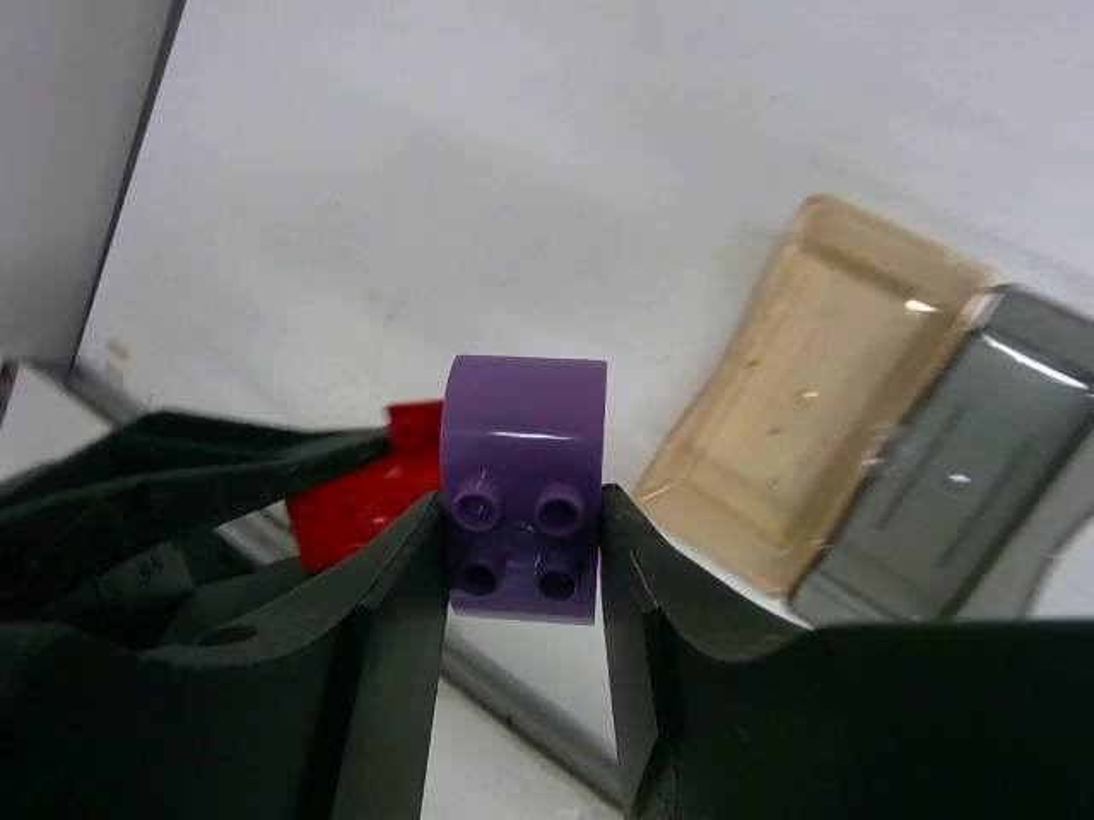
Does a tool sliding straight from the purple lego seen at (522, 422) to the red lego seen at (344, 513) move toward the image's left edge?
Yes.

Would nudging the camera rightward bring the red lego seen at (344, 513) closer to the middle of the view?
No.

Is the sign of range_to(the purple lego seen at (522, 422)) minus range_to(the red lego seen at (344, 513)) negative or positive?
Negative.

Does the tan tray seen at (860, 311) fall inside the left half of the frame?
No.

